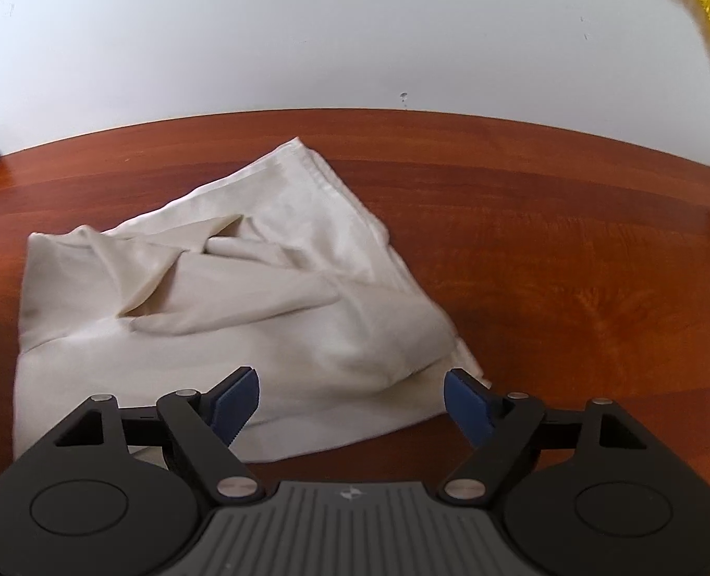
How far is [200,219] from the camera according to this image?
33.4 centimetres

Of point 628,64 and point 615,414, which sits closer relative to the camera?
point 615,414

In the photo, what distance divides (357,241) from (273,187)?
10.4 centimetres

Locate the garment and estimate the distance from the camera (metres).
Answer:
(238,304), 0.277 metres

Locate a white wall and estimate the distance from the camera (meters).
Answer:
(311,18), 0.382 meters

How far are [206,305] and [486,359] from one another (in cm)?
20.7

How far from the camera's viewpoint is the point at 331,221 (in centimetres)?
32.5

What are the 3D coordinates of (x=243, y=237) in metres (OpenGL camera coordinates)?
(-0.094, 0.043, -0.321)

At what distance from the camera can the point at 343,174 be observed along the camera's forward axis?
1.184 ft

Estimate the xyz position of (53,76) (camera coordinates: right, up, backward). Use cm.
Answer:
(-46.7, 32.9, -40.1)

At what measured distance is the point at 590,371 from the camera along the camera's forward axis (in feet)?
0.807

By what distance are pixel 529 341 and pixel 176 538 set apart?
26.8 centimetres

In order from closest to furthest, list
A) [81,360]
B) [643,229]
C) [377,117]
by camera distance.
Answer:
[81,360], [643,229], [377,117]

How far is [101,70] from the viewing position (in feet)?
1.342

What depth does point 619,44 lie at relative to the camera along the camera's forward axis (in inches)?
13.98

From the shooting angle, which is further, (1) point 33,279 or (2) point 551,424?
(1) point 33,279

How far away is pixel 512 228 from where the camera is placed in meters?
0.323

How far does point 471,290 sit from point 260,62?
382 millimetres

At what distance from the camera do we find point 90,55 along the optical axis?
0.387 m
